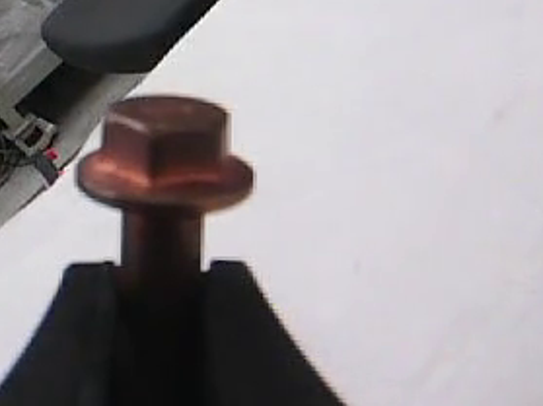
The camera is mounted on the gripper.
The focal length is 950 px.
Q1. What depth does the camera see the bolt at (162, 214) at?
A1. ~10.0 centimeters.

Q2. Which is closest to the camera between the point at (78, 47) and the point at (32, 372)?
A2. The point at (32, 372).

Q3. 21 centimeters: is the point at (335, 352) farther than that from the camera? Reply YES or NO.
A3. YES.

